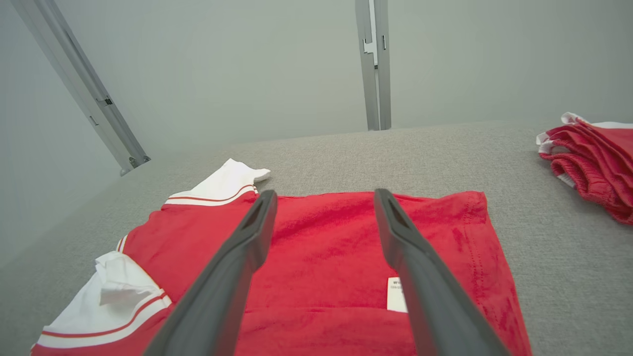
What distance is the spot at pixel (62, 212) from the camera at? Answer in m. Leave out the unit.
0.731
What distance is the spot at pixel (133, 300) from the camera at? Answer in m. Leave out the unit.
0.221
What distance is the spot at pixel (348, 332) from the camera at? Answer in m. Leave out the unit.
0.176
What distance is the spot at pixel (217, 209) from the camera at? Answer in m. Leave out the unit.
0.333
What distance is the spot at pixel (372, 265) from the camera at? Answer in m. Leave out the unit.
0.220
What distance is the spot at pixel (128, 111) from the camera at? Answer in m. Leave out the unit.
0.956
